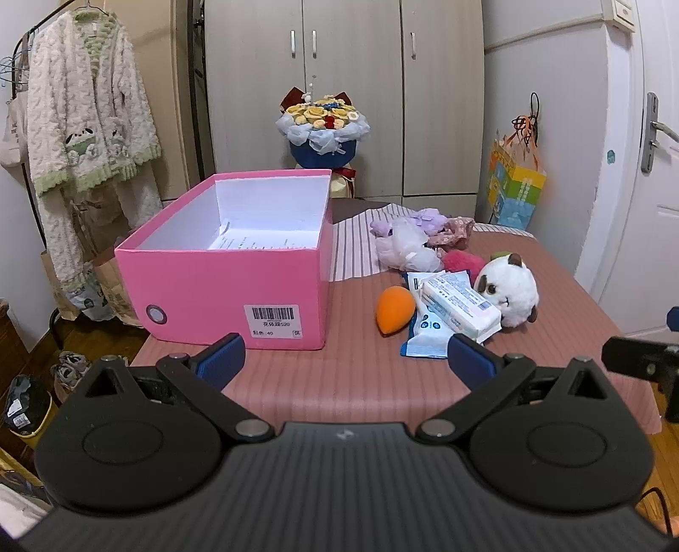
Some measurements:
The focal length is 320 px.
[request] How wide is the orange egg-shaped sponge, for grasping purposes? [millimetres] Return JSON.
[reply] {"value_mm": 41}
[request] Along the viewing direction, how far away is the open pink cardboard box? [millimetres] Return JSON.
[reply] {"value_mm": 262}
[request] From where this photo was taken, how far away is the orange egg-shaped sponge? [millimetres] Return JSON.
[reply] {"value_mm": 310}
[request] What's the depth of the ribbed pink table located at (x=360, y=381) in this frame? [millimetres] Return JSON.
[reply] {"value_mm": 262}
[request] So how far is the orange egg-shaped sponge located at (x=395, y=308) from the open pink cardboard box located at (x=220, y=293)? [millimetres] Return JSON.
[reply] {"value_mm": 167}
